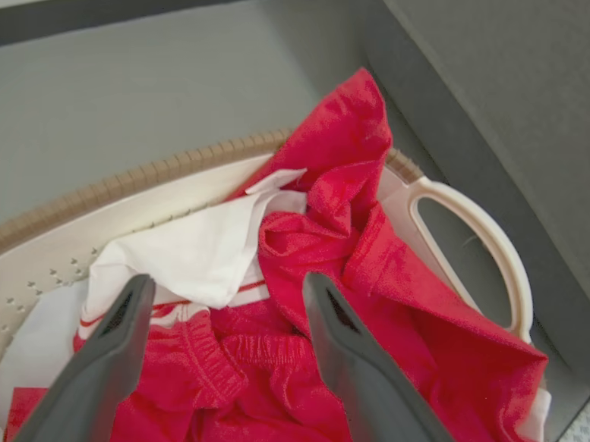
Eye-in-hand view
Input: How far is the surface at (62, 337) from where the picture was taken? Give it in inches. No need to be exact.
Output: 8 in
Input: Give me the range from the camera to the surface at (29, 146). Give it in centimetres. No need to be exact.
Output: 31 cm
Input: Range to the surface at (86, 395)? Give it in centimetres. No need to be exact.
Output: 6 cm
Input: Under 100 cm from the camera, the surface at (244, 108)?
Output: yes
